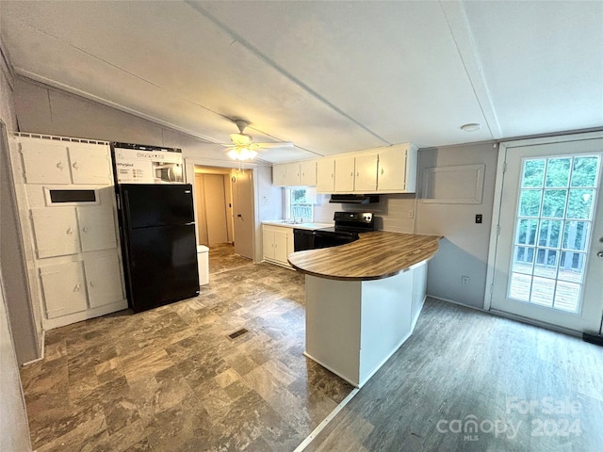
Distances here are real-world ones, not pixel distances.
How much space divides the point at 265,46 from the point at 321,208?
3.44 metres

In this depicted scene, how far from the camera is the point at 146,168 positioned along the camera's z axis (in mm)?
3178

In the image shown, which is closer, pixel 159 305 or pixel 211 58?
pixel 211 58

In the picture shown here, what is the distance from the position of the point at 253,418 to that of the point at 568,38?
2833 millimetres

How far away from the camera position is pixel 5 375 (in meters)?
1.06

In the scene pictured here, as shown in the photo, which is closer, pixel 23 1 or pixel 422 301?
pixel 23 1

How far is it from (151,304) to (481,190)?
4488 mm

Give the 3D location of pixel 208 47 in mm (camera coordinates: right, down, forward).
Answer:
(-642, -1235, 1655)

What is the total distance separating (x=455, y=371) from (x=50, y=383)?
10.9 feet

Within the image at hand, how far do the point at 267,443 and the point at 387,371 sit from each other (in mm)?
1113

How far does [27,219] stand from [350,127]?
3584 mm

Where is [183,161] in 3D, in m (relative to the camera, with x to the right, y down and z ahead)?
(-1.96, -1.07, 3.97)

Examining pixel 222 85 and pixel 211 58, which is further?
pixel 222 85

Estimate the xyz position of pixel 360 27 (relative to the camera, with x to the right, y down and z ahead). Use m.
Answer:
(0.32, -1.07, 1.29)

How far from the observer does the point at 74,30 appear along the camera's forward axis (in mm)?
1718

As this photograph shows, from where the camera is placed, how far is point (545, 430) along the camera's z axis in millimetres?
1532

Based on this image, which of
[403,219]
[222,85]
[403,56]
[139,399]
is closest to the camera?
[403,56]

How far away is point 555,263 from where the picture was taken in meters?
2.63

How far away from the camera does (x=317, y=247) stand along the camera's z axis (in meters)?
3.97

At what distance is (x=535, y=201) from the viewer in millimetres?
2691

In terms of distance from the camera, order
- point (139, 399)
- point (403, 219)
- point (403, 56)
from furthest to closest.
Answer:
point (403, 219)
point (139, 399)
point (403, 56)

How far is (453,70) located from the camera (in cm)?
154

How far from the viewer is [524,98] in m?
1.82
